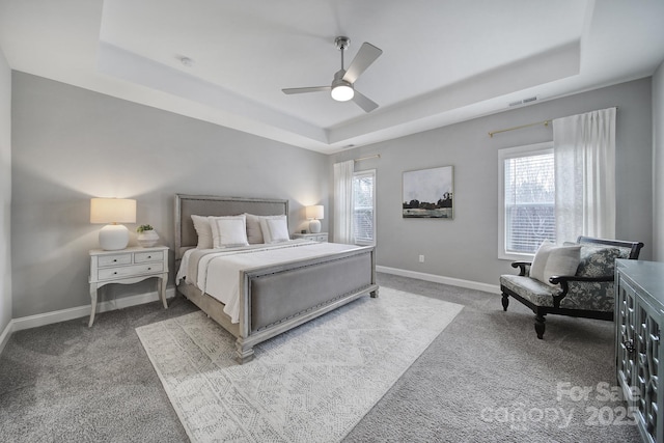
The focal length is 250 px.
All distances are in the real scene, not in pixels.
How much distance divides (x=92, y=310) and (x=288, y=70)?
135 inches

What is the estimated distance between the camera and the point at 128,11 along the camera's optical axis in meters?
2.16

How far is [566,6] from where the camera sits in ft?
6.91

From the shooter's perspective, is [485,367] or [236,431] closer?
[236,431]

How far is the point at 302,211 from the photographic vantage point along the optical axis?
5.44 meters

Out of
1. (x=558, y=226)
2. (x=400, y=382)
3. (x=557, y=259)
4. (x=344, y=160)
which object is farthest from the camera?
(x=344, y=160)

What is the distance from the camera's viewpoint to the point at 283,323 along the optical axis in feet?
7.61

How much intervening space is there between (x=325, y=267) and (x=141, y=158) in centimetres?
285

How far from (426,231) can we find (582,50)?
112 inches

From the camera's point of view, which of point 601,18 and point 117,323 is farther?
point 117,323

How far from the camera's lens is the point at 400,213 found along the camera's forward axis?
4.81 meters

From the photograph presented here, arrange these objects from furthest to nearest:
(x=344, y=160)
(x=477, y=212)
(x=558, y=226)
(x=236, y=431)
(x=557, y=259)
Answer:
1. (x=344, y=160)
2. (x=477, y=212)
3. (x=558, y=226)
4. (x=557, y=259)
5. (x=236, y=431)

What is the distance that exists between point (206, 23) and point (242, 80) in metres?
0.96

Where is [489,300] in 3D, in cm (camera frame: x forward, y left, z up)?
(340, -214, -107)

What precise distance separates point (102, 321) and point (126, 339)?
0.72m

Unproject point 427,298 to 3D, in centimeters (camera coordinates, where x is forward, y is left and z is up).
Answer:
(349, -134, -107)

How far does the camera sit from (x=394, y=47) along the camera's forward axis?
104 inches

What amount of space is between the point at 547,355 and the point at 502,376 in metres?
0.60

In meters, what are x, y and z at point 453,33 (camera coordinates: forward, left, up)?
(2.44, -1.19, 1.83)

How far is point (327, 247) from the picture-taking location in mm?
3416

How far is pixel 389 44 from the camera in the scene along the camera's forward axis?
2586 mm

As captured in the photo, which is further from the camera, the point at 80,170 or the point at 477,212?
the point at 477,212

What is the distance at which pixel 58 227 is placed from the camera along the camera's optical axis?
2785 mm
